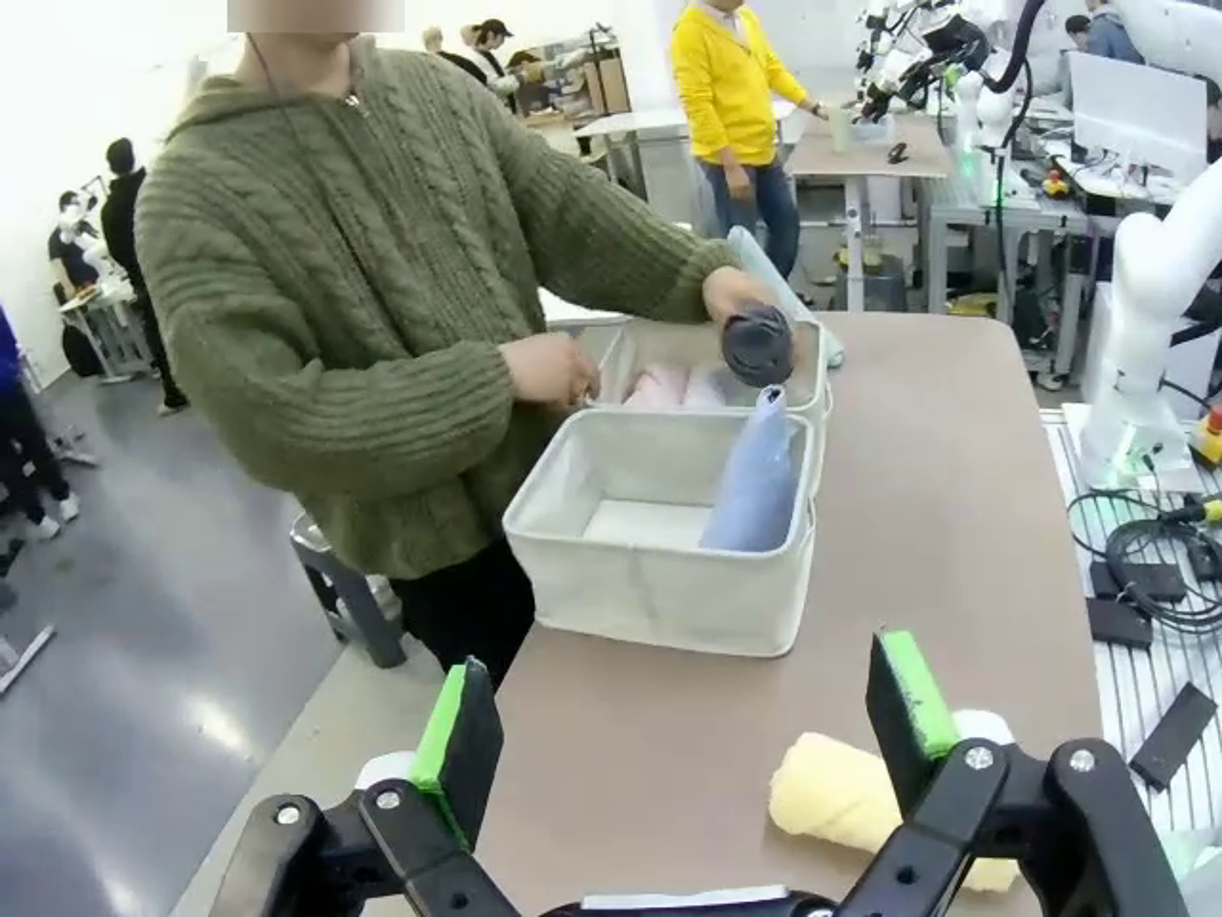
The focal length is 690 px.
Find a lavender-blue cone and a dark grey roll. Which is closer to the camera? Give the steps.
Lavender-blue cone: at (751, 478), depth ≈ 66.3 cm
Dark grey roll: at (755, 346), depth ≈ 83.2 cm
Comparison: 66.3 < 83.2
Closer to the camera: lavender-blue cone
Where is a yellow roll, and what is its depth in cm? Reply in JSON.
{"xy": [860, 799], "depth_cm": 44.5}
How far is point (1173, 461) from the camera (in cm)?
86.7
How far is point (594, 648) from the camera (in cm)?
70.1
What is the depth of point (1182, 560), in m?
0.750
